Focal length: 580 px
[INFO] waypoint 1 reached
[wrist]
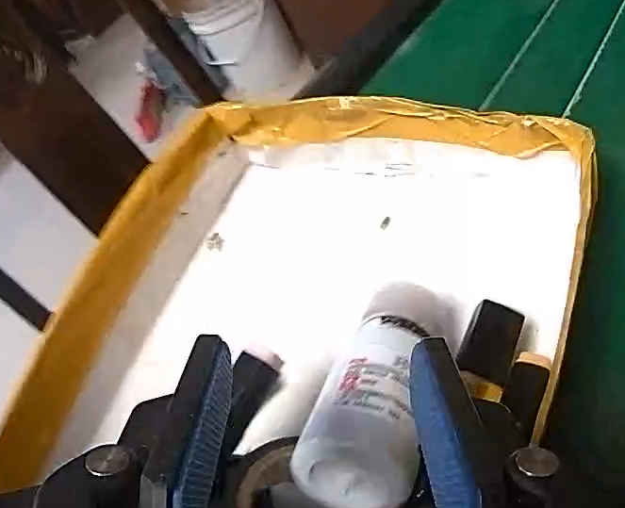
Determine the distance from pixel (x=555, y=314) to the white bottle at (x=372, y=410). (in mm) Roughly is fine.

about 74 millimetres

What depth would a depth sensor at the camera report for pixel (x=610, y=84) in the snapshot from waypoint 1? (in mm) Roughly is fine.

about 257 millimetres

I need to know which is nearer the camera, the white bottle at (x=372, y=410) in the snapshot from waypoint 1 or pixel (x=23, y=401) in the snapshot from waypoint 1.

the white bottle at (x=372, y=410) in the snapshot from waypoint 1

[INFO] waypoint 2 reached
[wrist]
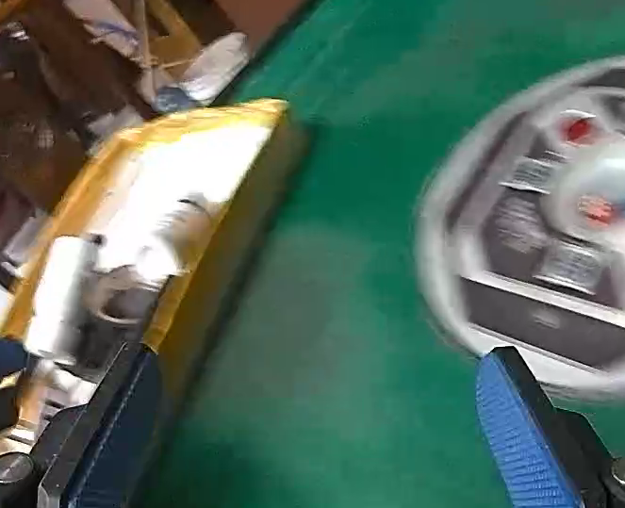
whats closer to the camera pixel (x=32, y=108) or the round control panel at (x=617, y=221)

the round control panel at (x=617, y=221)

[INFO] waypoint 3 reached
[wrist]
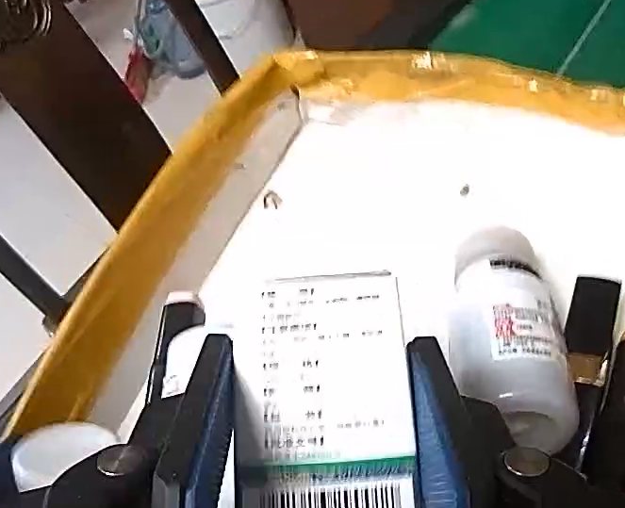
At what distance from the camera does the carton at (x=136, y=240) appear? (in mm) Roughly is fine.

about 218 millimetres

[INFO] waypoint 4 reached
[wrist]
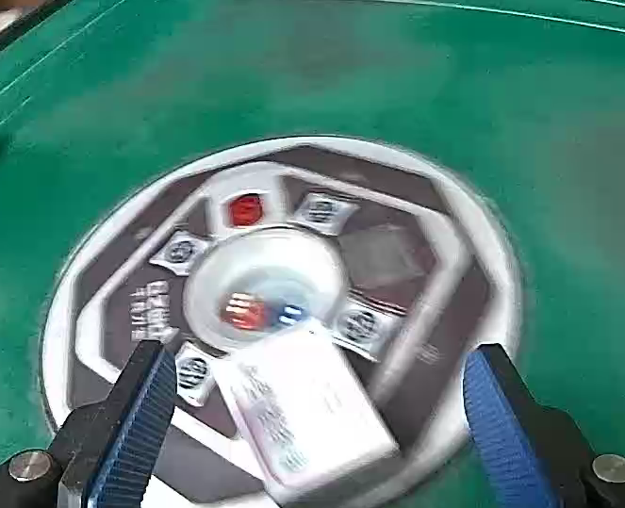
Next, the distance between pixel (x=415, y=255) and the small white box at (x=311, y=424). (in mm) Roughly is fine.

about 102 millimetres

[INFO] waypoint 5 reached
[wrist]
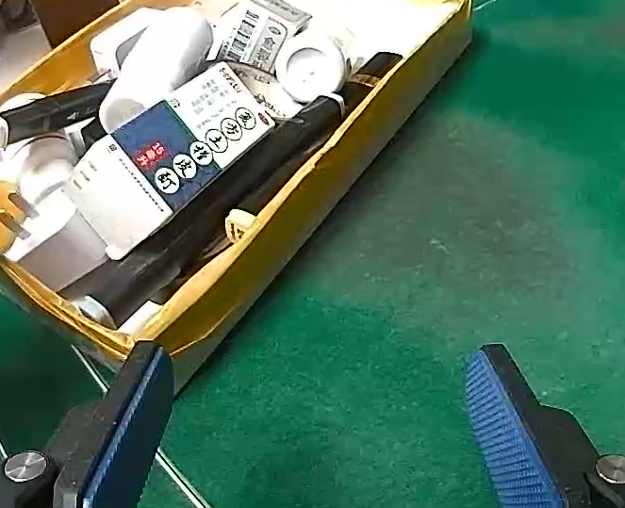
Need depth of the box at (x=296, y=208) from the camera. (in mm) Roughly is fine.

about 215 millimetres

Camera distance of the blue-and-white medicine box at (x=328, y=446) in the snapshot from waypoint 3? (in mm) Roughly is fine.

about 100 millimetres

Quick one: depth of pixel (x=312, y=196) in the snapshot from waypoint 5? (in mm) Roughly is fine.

about 224 millimetres

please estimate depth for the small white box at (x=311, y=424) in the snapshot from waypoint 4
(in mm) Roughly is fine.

about 153 millimetres

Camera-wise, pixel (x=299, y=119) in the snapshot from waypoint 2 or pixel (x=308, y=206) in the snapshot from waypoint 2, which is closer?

pixel (x=308, y=206) in the snapshot from waypoint 2

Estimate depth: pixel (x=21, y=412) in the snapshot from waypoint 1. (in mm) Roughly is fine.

about 198 millimetres

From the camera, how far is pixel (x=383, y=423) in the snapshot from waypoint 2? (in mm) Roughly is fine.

about 227 millimetres

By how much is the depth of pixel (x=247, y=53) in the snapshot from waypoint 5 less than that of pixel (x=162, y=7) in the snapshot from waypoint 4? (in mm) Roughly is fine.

177 millimetres

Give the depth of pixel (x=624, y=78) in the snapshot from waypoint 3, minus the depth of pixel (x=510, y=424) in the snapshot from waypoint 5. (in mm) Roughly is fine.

164 millimetres

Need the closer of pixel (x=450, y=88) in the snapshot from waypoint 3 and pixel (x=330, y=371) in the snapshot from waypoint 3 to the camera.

pixel (x=330, y=371) in the snapshot from waypoint 3

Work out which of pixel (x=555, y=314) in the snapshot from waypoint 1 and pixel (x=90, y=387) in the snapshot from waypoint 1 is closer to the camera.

pixel (x=555, y=314) in the snapshot from waypoint 1

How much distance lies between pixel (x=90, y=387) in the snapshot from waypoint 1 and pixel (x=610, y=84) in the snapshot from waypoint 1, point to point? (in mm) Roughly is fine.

about 280 millimetres

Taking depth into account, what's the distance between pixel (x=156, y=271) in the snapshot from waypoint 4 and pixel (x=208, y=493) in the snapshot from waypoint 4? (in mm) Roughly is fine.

about 105 millimetres

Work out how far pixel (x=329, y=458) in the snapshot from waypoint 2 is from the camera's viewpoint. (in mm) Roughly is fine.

about 229 millimetres

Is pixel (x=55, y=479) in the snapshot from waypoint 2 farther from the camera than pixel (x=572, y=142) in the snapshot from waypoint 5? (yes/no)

no

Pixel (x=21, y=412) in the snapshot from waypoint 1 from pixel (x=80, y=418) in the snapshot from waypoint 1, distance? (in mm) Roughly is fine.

about 25 millimetres

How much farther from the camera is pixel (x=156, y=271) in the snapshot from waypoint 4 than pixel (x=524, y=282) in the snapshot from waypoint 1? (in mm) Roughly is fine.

51 millimetres

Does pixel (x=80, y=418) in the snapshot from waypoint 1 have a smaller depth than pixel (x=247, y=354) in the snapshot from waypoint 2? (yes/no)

yes

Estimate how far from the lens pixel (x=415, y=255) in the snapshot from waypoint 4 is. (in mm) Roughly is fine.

about 234 millimetres

